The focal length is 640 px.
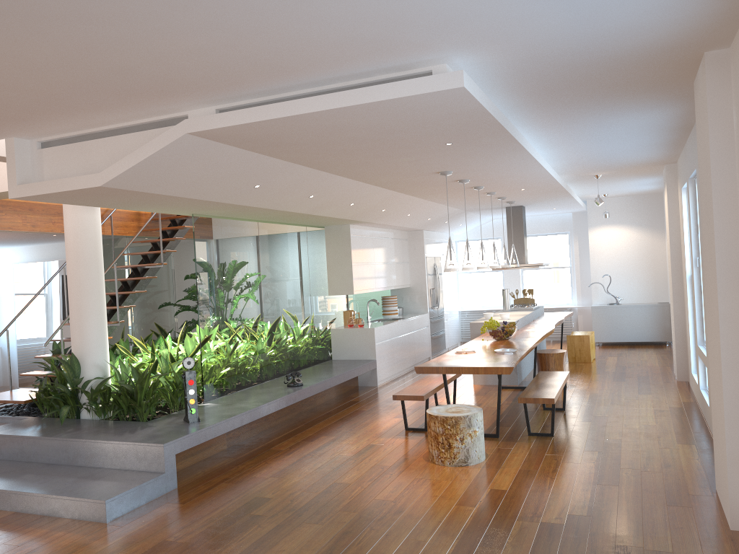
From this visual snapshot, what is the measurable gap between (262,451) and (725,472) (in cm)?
376

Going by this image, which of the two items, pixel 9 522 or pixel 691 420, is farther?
pixel 691 420

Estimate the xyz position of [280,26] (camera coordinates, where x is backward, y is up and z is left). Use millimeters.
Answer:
(-2884, 1130, 402)

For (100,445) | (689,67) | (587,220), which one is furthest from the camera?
(587,220)

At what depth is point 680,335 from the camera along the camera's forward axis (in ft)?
26.1

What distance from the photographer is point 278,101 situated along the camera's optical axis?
157 inches

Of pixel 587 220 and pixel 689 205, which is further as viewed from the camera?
pixel 587 220

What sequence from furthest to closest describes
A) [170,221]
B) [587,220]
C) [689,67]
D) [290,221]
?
[587,220] → [170,221] → [290,221] → [689,67]

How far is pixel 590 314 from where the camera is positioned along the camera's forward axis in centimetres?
1250

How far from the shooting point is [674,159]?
7.61 metres

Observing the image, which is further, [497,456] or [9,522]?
[497,456]

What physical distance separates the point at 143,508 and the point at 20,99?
2.83 metres

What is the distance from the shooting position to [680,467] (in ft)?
15.6

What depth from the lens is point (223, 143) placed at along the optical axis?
175 inches

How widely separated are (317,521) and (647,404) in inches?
169

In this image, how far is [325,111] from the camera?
372cm

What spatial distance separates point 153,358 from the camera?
693 cm

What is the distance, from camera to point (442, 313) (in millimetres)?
11874

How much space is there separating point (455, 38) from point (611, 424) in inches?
170

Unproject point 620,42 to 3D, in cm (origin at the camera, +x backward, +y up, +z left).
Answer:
(-337, 123, -132)

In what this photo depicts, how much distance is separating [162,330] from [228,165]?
4.45 metres

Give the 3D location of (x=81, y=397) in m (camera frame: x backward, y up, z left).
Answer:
(-5.98, -1.12, 2.69)

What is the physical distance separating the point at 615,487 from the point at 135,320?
6.78m
